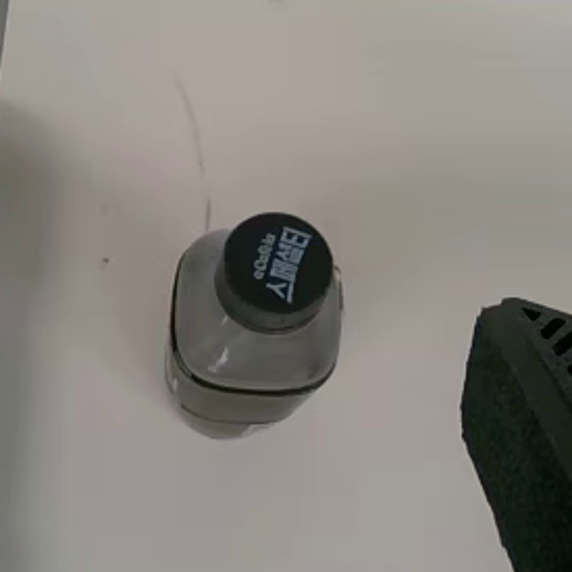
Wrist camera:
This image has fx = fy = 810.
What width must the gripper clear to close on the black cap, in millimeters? 37 millimeters.
